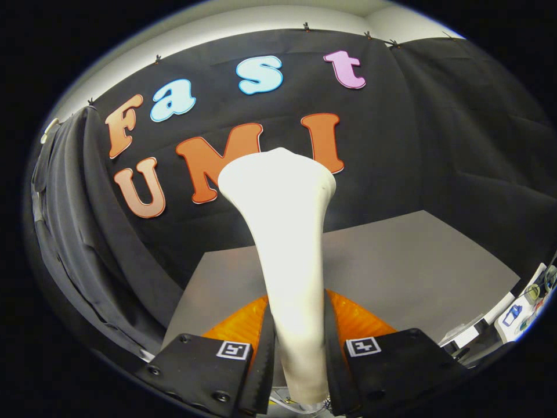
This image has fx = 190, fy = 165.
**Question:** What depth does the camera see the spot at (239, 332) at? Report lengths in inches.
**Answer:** 3 inches.

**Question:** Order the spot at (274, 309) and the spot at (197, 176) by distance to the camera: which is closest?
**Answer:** I'd say the spot at (274, 309).

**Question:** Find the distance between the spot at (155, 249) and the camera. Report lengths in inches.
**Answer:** I'd estimate 33 inches.

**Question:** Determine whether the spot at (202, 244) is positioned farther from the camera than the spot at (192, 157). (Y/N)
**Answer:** Y

